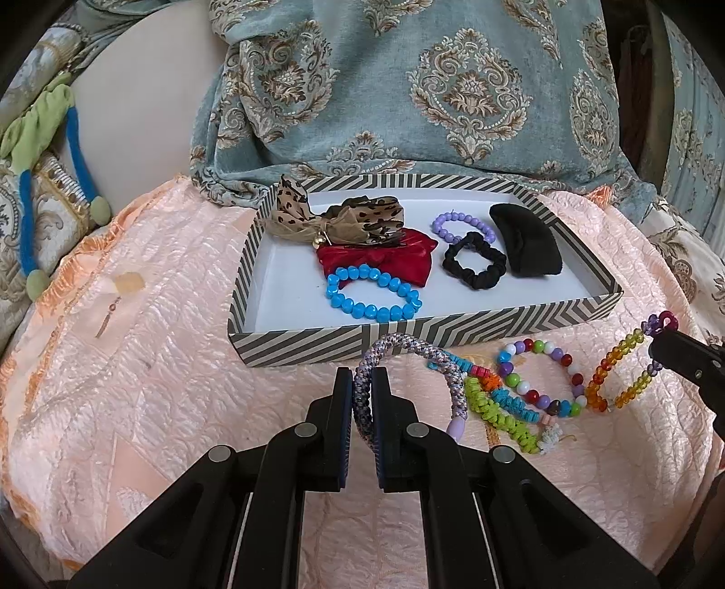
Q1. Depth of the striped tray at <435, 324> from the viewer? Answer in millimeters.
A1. 158

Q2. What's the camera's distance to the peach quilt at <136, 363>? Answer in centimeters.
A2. 14

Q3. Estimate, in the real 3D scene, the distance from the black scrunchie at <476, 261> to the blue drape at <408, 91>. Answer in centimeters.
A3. 31

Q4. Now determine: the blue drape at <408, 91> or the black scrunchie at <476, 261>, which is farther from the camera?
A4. blue drape

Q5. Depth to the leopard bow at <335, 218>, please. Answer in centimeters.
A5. 24

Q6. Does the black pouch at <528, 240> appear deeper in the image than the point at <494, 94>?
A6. no

